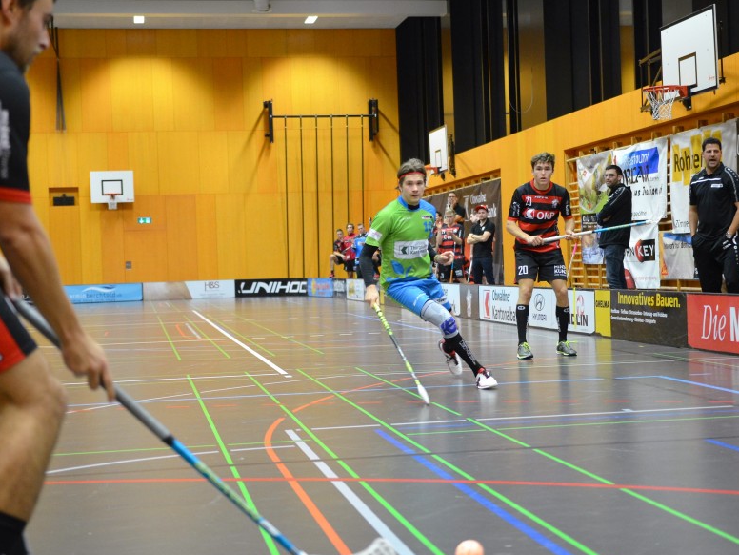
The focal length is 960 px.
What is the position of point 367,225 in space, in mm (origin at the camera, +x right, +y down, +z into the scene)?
(-76, -1715, 31681)

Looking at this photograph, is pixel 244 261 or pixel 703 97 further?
pixel 244 261

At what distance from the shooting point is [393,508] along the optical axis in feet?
12.6

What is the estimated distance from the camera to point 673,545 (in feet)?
10.6

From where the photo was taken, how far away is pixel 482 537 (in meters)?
3.42

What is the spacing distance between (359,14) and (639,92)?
47.0ft

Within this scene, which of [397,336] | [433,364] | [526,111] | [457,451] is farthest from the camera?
[526,111]

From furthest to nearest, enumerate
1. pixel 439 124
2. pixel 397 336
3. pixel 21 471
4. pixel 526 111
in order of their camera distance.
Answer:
1. pixel 439 124
2. pixel 526 111
3. pixel 397 336
4. pixel 21 471

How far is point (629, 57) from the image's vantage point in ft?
56.2

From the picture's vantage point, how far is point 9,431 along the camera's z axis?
2.24 m

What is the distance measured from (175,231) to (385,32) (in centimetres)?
940

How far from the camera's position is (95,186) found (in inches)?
1178

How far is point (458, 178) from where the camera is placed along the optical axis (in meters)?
24.7

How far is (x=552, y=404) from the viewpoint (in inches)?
254

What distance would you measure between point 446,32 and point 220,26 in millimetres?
7633

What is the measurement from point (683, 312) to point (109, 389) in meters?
8.73

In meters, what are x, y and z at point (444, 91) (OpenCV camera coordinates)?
(2.14, -5.32, 27.33)

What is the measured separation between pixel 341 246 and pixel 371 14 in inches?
267

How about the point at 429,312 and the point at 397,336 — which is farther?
the point at 397,336

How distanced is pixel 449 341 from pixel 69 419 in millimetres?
2970

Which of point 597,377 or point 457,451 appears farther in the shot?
point 597,377

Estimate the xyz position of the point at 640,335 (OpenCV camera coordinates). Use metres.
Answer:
(3.12, 0.66, 10.96)

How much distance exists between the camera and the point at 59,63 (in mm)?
29649
